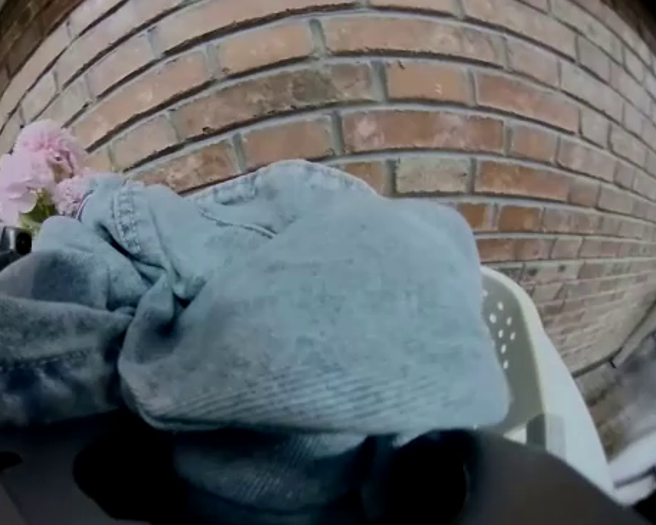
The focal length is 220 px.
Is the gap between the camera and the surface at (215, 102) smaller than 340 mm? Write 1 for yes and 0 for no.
1

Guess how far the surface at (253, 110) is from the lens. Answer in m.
0.222 m

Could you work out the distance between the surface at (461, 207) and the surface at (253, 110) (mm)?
299 mm

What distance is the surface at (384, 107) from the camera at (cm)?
23.7 cm

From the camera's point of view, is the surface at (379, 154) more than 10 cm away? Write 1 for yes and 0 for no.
1

